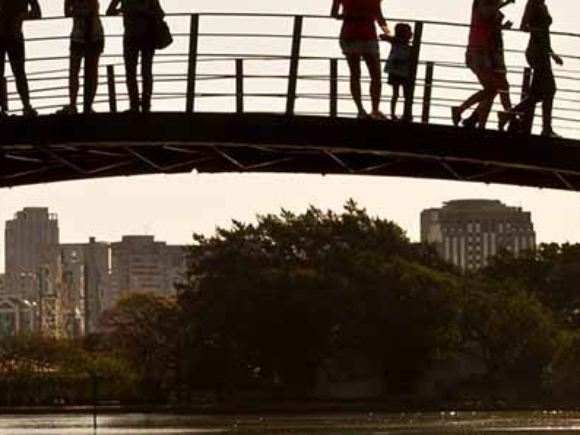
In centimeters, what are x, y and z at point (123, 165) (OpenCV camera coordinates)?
(-218, -68, 3133)

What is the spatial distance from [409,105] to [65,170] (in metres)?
5.34

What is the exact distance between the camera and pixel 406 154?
28.0m

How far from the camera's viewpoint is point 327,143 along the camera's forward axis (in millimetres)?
27950

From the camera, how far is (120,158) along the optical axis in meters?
31.1

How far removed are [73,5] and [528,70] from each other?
17.8ft

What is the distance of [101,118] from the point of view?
92.2ft

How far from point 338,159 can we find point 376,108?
228cm

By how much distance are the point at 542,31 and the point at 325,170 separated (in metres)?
4.42

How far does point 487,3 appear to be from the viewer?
90.8 feet

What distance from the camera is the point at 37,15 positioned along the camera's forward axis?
2823cm

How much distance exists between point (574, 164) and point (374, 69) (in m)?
2.56

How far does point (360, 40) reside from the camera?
91.5ft

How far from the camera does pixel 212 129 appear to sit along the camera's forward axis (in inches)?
1100

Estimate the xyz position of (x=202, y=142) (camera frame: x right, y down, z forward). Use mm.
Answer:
(-1026, -881, 28082)

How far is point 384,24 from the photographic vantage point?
28.1 meters

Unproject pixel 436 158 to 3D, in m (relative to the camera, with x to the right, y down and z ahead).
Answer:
(1.72, -0.70, 28.39)

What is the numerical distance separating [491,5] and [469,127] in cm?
143
